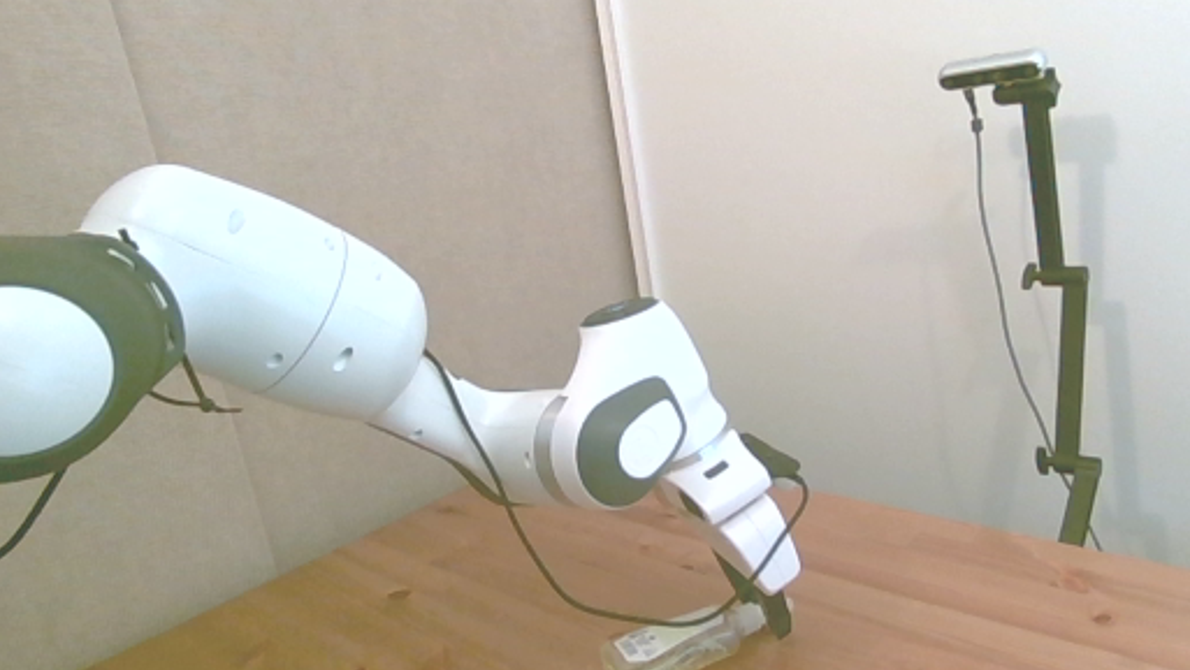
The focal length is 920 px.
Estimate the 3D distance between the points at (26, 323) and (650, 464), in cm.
41.0
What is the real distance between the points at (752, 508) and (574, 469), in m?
0.158
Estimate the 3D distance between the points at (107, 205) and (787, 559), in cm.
52.7
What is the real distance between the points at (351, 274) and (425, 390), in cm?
18.0
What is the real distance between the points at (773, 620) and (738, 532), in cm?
14.1
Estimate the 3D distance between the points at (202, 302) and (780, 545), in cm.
45.9
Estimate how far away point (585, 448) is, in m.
0.666
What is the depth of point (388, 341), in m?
0.538
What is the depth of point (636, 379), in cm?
71.0
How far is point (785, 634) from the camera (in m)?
0.841
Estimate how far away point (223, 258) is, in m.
0.474
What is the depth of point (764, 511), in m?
0.742
